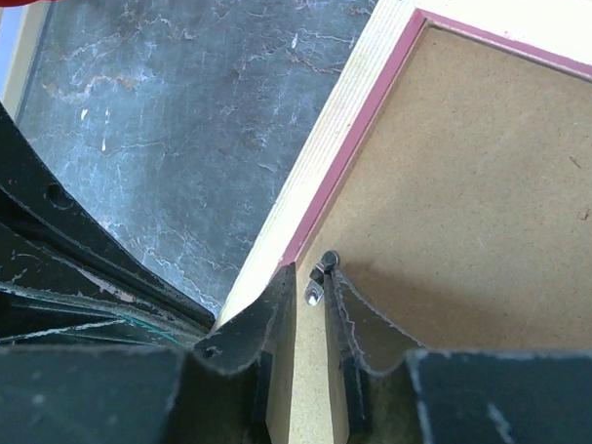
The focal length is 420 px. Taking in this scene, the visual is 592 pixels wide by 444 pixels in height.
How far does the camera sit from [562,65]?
10.8cm

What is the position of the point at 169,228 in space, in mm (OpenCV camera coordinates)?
(-72, 4, 243)

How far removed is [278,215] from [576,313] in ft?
0.330

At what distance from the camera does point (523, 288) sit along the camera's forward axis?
113 mm

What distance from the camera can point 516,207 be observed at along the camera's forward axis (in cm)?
11.6

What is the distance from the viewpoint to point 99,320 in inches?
6.18

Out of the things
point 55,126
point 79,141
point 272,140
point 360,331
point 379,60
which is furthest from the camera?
point 55,126

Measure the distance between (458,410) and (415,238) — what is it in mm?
108

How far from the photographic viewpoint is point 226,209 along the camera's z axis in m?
0.211

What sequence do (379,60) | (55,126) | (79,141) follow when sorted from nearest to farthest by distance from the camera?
(379,60), (79,141), (55,126)

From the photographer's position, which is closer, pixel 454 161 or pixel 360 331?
pixel 360 331

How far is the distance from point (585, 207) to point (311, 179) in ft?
0.277

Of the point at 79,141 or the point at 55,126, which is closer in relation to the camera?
the point at 79,141

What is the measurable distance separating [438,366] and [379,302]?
0.112 meters

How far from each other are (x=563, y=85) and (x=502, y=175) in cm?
2.8

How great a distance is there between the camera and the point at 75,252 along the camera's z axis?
14.4 cm

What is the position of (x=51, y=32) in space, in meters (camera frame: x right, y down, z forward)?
(-0.219, -0.170, 0.386)

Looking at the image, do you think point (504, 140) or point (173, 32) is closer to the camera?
point (504, 140)

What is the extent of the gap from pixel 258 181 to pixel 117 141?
5.68 inches

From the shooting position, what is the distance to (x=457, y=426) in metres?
0.029

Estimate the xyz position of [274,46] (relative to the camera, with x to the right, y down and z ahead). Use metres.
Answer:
(-0.010, -0.082, 0.198)

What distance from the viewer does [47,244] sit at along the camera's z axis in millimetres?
141

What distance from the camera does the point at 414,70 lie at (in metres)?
0.139
